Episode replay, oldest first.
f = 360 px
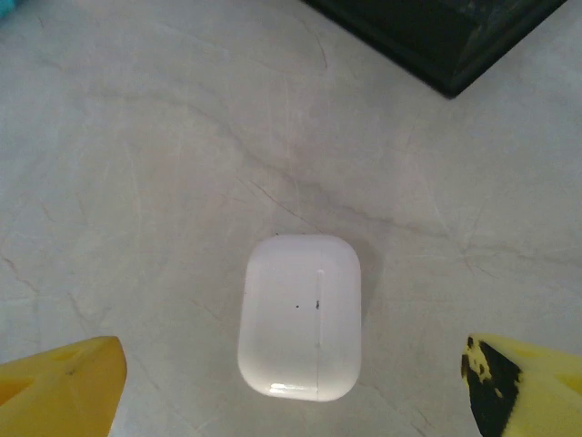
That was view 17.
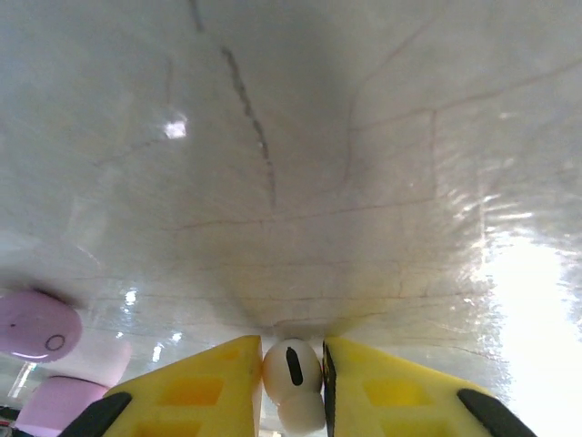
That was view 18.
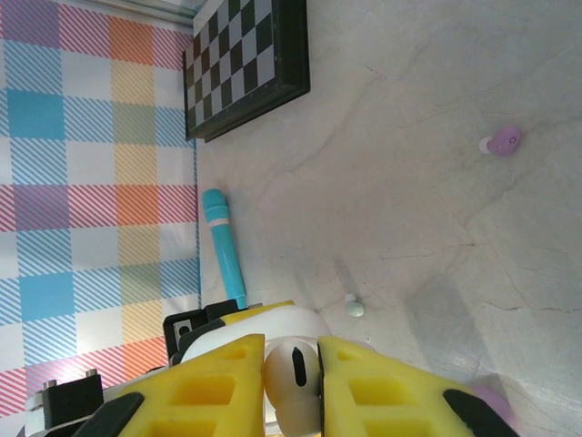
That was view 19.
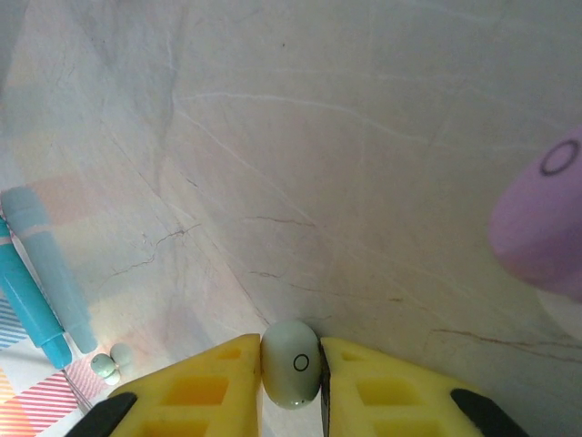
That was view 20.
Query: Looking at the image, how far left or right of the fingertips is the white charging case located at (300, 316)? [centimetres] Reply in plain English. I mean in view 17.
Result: Should be 0.3 cm to the right.
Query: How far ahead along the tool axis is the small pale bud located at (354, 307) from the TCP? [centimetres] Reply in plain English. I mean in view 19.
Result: 23.6 cm in the pointing direction.
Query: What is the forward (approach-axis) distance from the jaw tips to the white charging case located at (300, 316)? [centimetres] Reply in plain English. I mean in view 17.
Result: Around 3.0 cm forward.
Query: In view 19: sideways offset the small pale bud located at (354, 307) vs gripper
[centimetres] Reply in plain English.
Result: Best guess: 7.1 cm to the right.
